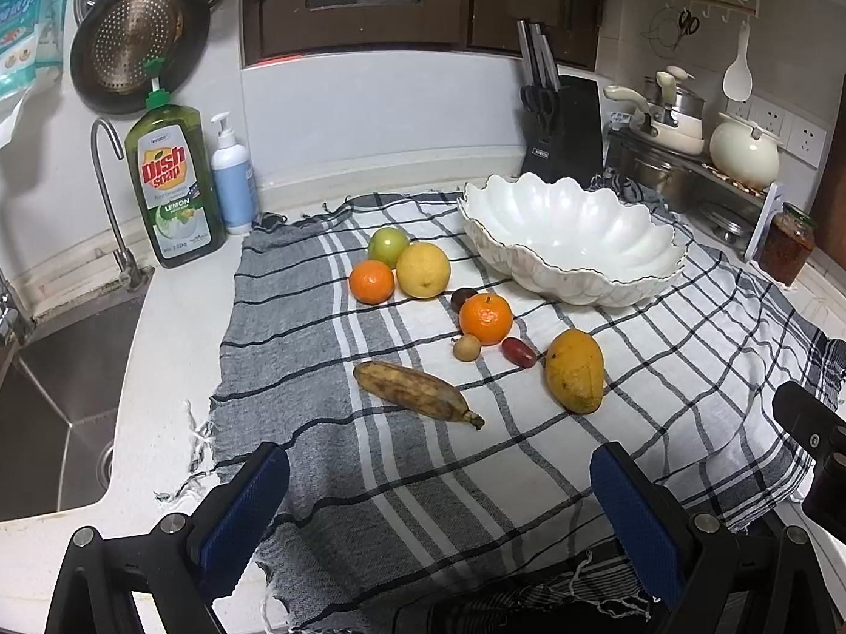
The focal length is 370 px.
what depth is the dark fruit at (516,350) at
(1) 31.2 centimeters
(2) 15.0 centimeters
Answer: 1
is the orange at (486,314) over 8 centimeters wide
(1) No
(2) Yes
Answer: 1
Depth reading at the orange at (486,314)?
(1) 61.1 centimeters
(2) 31.6 centimeters
(3) 118.0 centimeters
(4) 16.4 centimeters
Answer: 2
Which one is more distant from the lens: the mango at (573,358) or the green apple at (388,243)?
(1) the mango
(2) the green apple
Answer: 2
